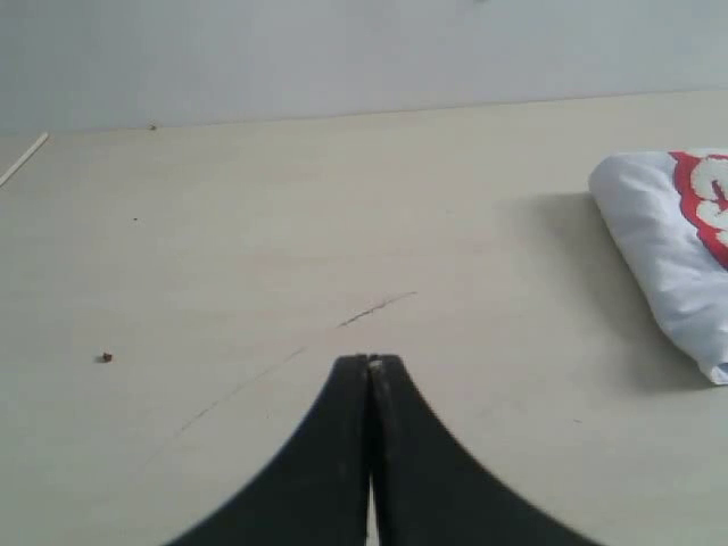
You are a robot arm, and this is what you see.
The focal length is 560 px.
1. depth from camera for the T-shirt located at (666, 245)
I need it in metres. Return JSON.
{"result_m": 0.371}
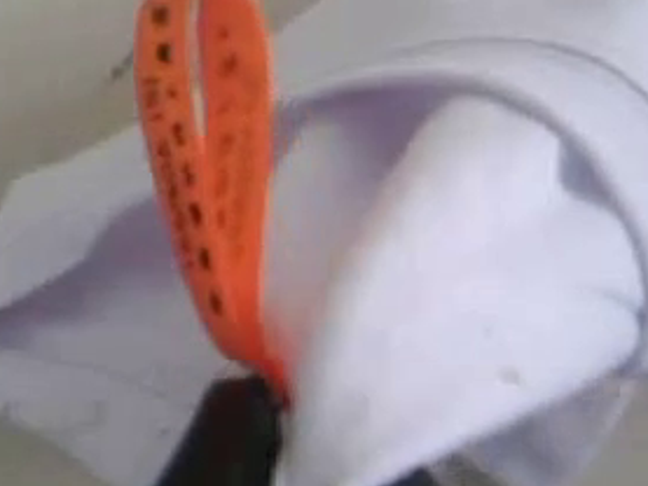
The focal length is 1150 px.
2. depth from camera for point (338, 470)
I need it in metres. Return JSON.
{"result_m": 0.097}
